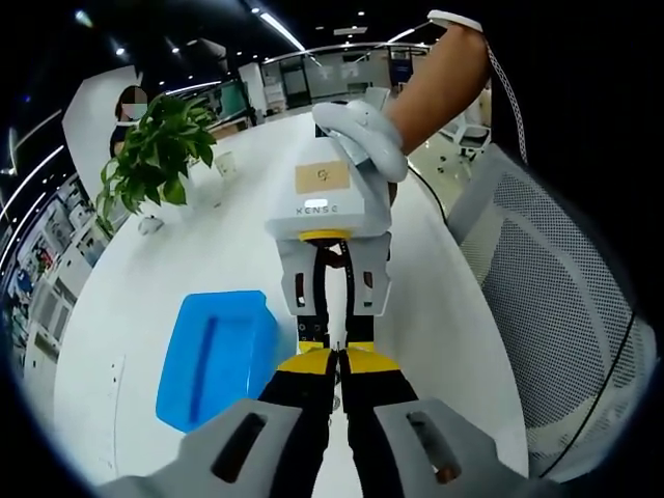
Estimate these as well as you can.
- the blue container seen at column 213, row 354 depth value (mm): 220
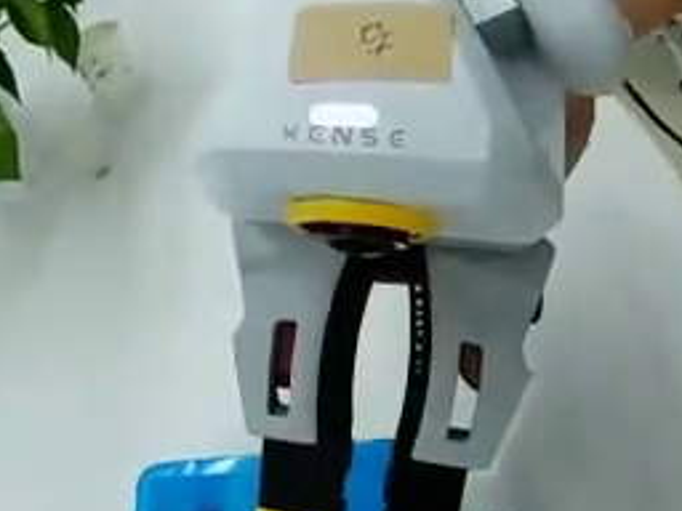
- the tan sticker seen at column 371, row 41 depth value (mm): 85
